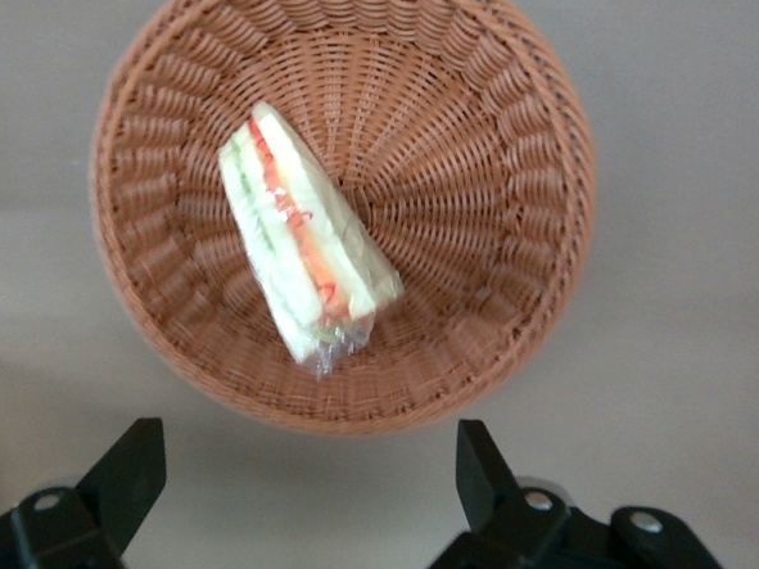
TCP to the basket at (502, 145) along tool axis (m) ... 0.17
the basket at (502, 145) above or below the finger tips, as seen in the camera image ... above
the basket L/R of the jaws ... right
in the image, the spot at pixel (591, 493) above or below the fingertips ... below
